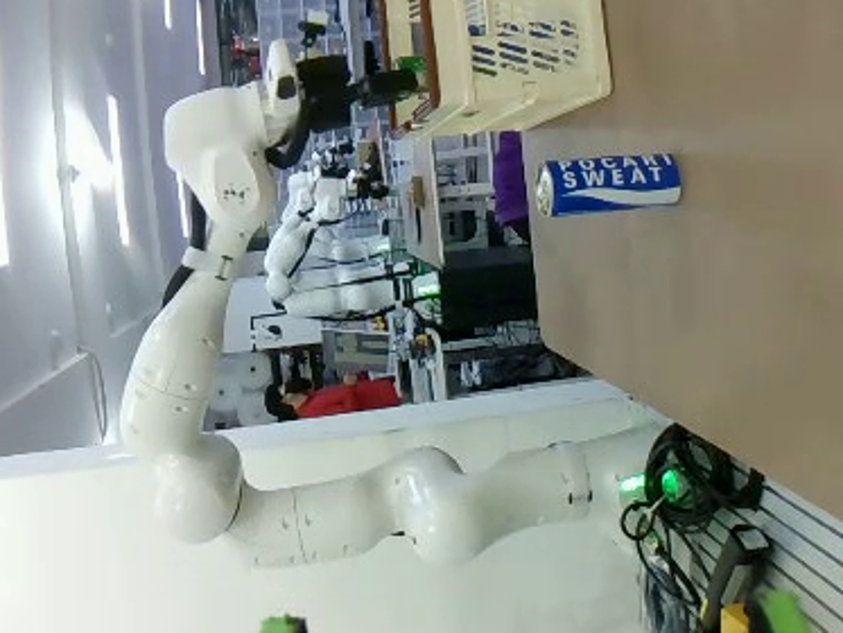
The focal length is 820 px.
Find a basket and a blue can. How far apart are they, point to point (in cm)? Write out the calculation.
Basket: pixel (502, 12), depth ≈ 83.0 cm
Blue can: pixel (609, 184), depth ≈ 72.3 cm
Difference in the image plane ≈ 23.5 cm
Depth difference = 83.0 - 72.3 = 10.7 cm
Distance = sqrt(difference in the image plane^2 + depth difference^2) = sqrt(23.5^2 + 10.7^2) = 25.8 cm
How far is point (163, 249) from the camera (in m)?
5.353
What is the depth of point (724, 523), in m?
0.989
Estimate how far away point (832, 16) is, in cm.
47.9
